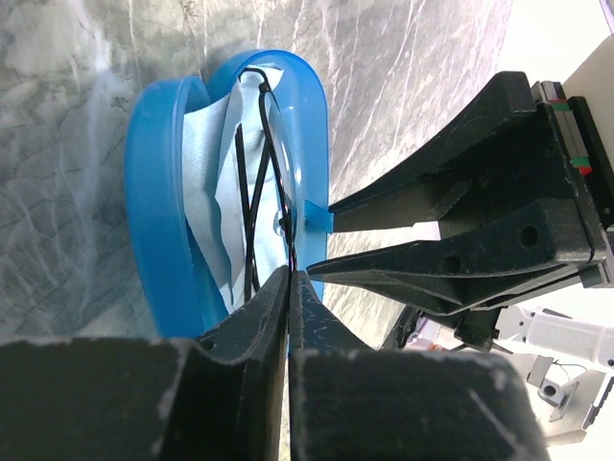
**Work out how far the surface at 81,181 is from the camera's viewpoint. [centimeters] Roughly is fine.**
11

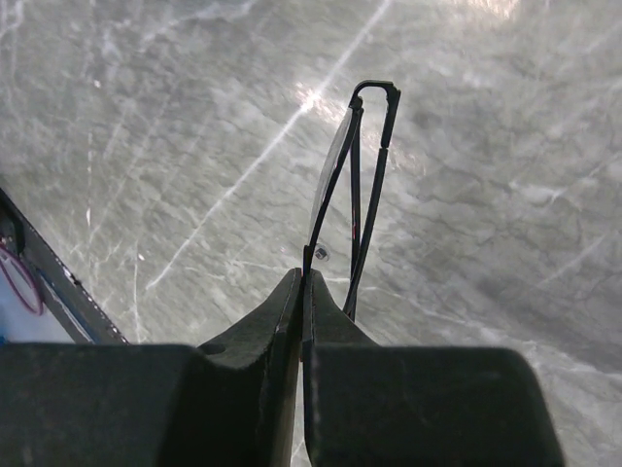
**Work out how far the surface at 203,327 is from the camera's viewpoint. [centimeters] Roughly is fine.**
31

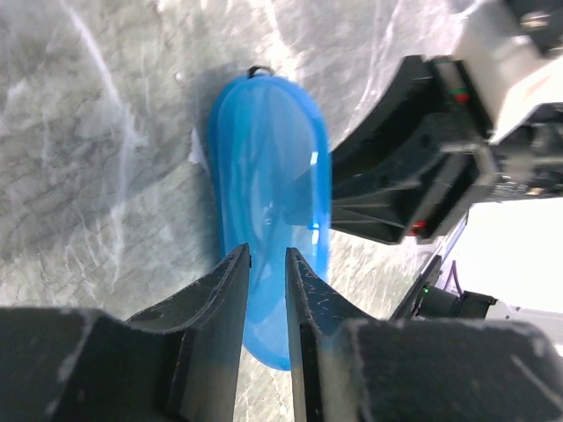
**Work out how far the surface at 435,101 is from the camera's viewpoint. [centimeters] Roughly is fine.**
18

